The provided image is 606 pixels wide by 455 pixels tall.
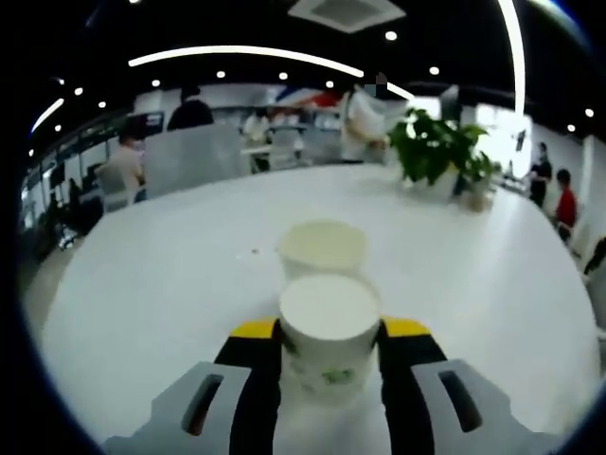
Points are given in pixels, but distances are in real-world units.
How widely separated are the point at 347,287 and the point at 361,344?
0.106 ft

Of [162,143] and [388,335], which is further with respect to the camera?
[162,143]

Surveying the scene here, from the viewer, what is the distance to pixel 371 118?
4.093 feet

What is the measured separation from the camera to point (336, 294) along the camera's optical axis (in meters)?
0.101

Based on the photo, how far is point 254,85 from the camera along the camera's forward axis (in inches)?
146.60

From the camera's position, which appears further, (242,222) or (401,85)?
(401,85)

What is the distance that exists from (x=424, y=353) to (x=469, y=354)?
5.52 inches

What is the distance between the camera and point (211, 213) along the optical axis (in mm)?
427

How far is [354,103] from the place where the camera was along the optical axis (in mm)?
1231

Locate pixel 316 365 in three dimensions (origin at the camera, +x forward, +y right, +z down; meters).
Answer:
(0.084, -0.003, 0.065)

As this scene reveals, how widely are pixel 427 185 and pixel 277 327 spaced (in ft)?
2.092

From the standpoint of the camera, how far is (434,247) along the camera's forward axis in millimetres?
315

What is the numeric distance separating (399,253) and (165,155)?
835 millimetres

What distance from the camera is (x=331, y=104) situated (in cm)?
494.1

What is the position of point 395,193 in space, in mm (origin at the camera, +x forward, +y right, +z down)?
(618, 234, -127)

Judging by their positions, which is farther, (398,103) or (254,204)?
(398,103)

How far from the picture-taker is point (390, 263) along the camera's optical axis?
276mm
